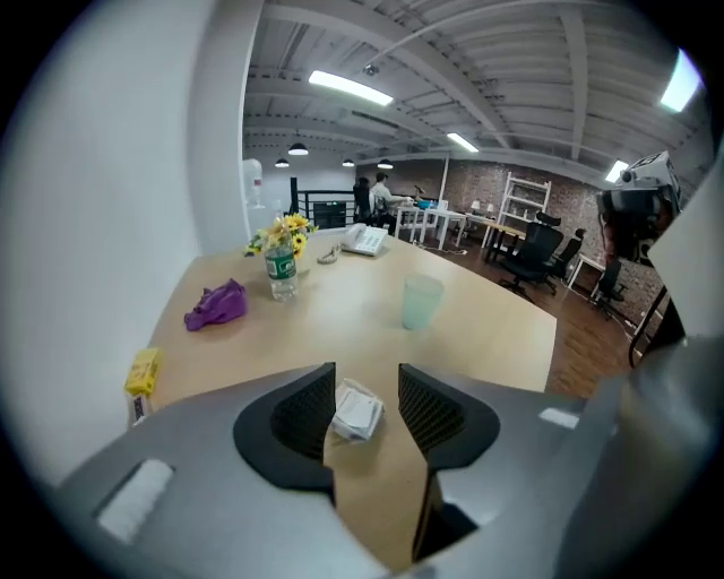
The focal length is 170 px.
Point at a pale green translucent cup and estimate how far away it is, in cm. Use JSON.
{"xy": [421, 303], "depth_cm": 29.9}
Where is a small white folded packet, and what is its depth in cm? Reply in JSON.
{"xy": [356, 411], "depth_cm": 17.2}
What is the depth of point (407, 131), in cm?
353.2
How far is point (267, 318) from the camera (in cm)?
32.9
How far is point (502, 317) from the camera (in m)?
0.382
